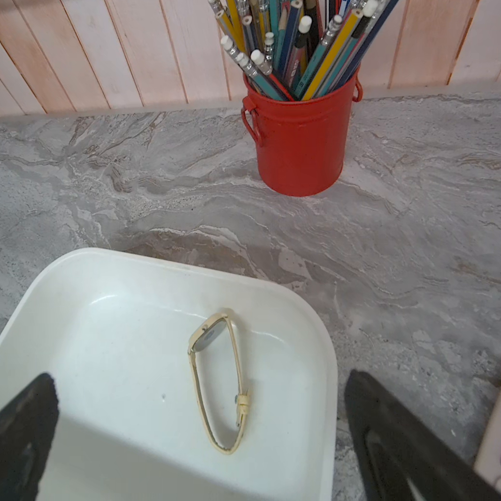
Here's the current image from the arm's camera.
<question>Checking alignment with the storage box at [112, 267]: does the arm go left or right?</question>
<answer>Left.</answer>
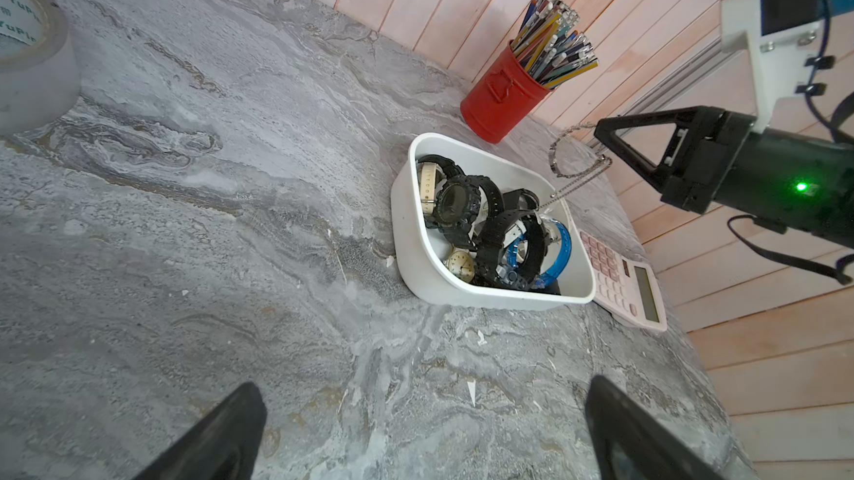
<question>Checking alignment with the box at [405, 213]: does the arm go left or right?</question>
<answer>Left.</answer>
